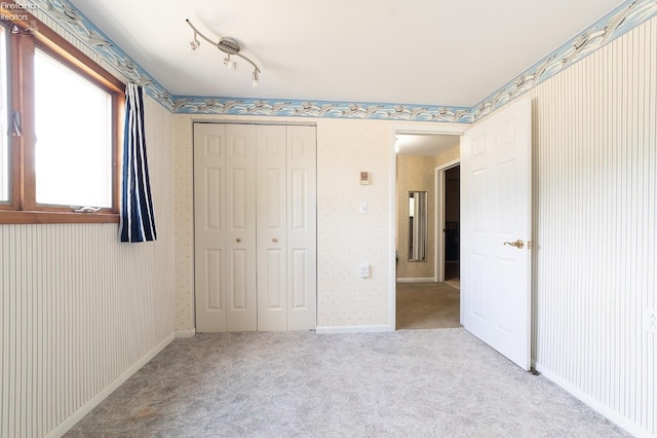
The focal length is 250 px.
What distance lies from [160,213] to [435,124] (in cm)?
287

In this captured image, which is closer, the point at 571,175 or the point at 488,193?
the point at 571,175

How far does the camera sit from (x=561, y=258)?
5.84 ft

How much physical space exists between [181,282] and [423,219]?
4.13m

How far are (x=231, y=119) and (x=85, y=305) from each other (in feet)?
6.21

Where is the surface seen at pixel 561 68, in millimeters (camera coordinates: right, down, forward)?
(1634, -1057, 1765)

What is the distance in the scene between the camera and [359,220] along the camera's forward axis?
2.65 meters

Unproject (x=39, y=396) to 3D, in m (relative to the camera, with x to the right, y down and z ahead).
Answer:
(-1.44, 0.88, 1.25)

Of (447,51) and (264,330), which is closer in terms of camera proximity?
(447,51)

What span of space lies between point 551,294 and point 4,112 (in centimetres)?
336

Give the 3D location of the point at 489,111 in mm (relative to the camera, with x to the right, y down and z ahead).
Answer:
(1590, -1062, 2484)

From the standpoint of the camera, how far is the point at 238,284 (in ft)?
8.49

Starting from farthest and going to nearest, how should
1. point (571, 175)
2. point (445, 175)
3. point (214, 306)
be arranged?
point (445, 175), point (214, 306), point (571, 175)

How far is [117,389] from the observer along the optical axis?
172 cm

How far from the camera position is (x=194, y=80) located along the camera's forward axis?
2.20 metres

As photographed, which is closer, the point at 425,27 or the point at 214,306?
the point at 425,27

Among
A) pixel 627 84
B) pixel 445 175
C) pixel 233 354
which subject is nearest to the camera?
pixel 627 84

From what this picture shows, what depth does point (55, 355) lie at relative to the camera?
1.33 meters

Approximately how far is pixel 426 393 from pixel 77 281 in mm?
2268

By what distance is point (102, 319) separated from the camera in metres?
1.62

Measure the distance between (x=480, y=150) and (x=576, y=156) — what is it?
82 cm

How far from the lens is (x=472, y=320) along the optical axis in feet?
8.32

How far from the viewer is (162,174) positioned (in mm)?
2312
